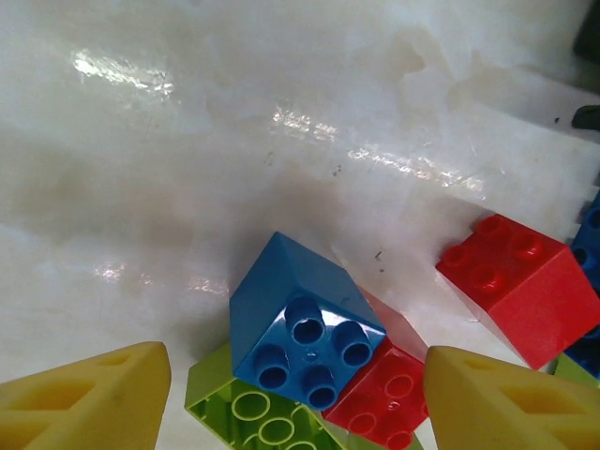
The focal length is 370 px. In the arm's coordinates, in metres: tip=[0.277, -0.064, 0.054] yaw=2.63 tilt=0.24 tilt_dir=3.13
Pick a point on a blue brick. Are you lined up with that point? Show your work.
Blue brick: pixel (305, 333)
Spot straight below the gripper: (293, 353)
Error right in the picture ~ 0.003 m
Error up in the picture ~ 0.005 m
Picture right, in the arm's axes = (cos(yaw), sin(yaw)) = (cos(2.63), sin(2.63)) = (-0.872, 0.490)
Picture up, in the arm's axes = (-sin(yaw), cos(yaw)) = (-0.490, -0.872)
Move = error right * picture right + error up * picture up = 0.003 * (-0.872, 0.490) + 0.005 * (-0.490, -0.872) = (-0.005, -0.003) m
Goal = tip + move = (0.277, -0.064) + (-0.005, -0.003) = (0.272, -0.067) m
Distance to move = sqrt((-0.005)**2 + (-0.003)**2) = 0.006 m
Lined up (within 0.02 m)? 0.006 < 0.02, so yes
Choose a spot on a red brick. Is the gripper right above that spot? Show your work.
Red brick: pixel (389, 394)
Spot straight below the gripper: (293, 353)
Error right in the picture ~ 0.030 m
Error up in the picture ~ -0.020 m
Picture right, in the arm's axes = (cos(yaw), sin(yaw)) = (cos(2.63), sin(2.63)) = (-0.872, 0.490)
Picture up, in the arm's axes = (-sin(yaw), cos(yaw)) = (-0.490, -0.872)
Move = error right * picture right + error up * picture up = 0.030 * (-0.872, 0.490) + (-0.020) * (-0.490, -0.872) = (-0.016, 0.032) m
Goal = tip + move = (0.277, -0.064) + (-0.016, 0.032) = (0.261, -0.032) m
Distance to move = sqrt((-0.016)**2 + 0.032**2) = 0.036 m
Lined up (within 0.02 m)? 0.036 >= 0.02, so no
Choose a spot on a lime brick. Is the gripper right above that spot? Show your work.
Lime brick: pixel (248, 417)
Spot straight below the gripper: (293, 353)
Error right in the picture ~ -0.012 m
Error up in the picture ~ -0.038 m
Picture right, in the arm's axes = (cos(yaw), sin(yaw)) = (cos(2.63), sin(2.63)) = (-0.872, 0.490)
Picture up, in the arm's axes = (-sin(yaw), cos(yaw)) = (-0.490, -0.872)
Move = error right * picture right + error up * picture up = -0.012 * (-0.872, 0.490) + (-0.038) * (-0.490, -0.872) = (0.029, 0.027) m
Goal = tip + move = (0.277, -0.064) + (0.029, 0.027) = (0.306, -0.037) m
Distance to move = sqrt(0.029**2 + 0.027**2) = 0.040 m
Lined up (within 0.02 m)? 0.040 >= 0.02, so no
